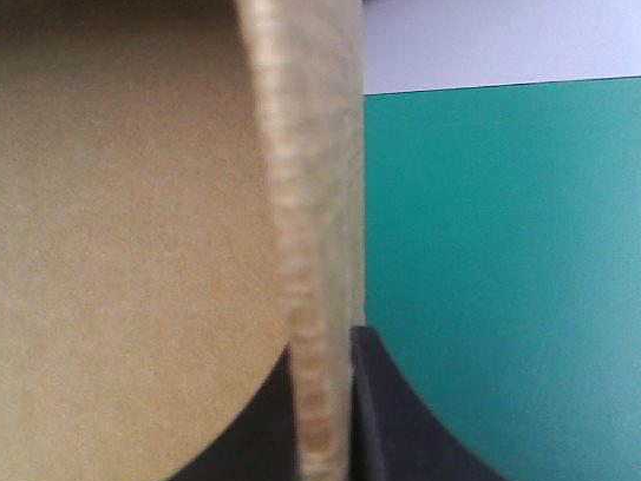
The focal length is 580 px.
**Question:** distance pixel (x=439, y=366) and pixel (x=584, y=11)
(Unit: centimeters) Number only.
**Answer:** 161.7

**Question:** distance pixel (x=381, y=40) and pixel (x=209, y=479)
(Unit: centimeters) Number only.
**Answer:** 231.9

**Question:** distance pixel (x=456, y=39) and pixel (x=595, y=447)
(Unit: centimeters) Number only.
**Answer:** 180.7

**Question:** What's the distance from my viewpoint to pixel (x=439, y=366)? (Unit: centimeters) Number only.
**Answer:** 53.5

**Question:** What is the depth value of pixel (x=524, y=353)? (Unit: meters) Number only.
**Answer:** 0.498

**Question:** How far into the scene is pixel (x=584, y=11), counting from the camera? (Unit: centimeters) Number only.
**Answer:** 174.8

